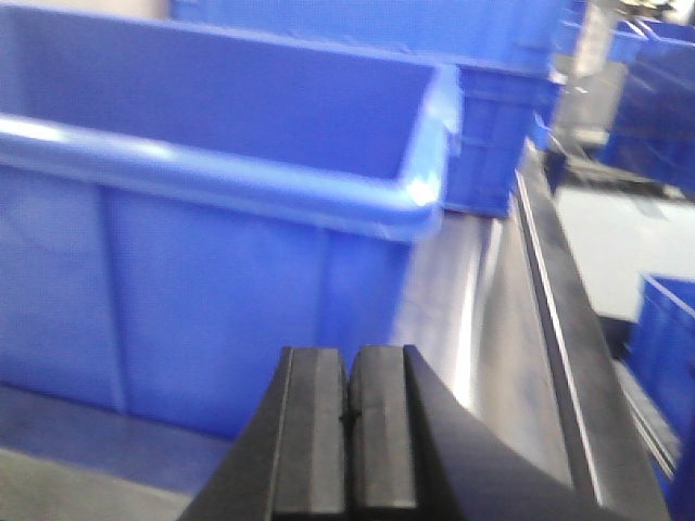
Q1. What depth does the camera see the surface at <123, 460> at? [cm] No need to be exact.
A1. 26

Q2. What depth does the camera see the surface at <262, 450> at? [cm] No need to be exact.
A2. 8

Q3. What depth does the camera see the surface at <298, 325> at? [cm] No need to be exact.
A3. 25

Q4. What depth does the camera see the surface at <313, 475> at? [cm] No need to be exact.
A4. 8

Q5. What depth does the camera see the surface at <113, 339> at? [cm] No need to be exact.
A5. 26

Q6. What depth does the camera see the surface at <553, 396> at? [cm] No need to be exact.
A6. 37

